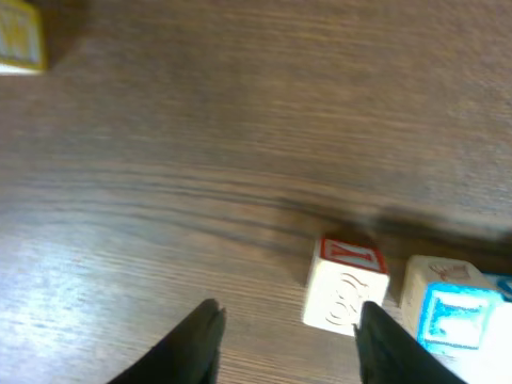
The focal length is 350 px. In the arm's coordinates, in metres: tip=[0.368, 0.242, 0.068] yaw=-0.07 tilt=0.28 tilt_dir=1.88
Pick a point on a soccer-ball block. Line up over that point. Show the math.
Soccer-ball block: pixel (349, 275)
Where the gripper would land: (305, 236)
Error right in the picture ≈ 0.020 m
Error up in the picture ≈ -0.008 m
Picture right, in the arm's axes = (cos(yaw), sin(yaw)) = (cos(-0.07), sin(-0.07)) = (0.998, -0.070)
Picture up, in the arm's axes = (-sin(yaw), cos(yaw)) = (0.070, 0.998)
Move = error right · picture right + error up · picture up = 0.020 · (0.998, -0.070) + (-0.008) · (0.070, 0.998) = (0.019, -0.009) m
Goal = tip + move = (0.368, 0.242) + (0.019, -0.009) = (0.387, 0.233) m
Distance to move = √(0.019² + (-0.009)²) = 0.021 m
Lined up to begin with (within 0.02 m)? 0.021 ≥ 0.02, so no
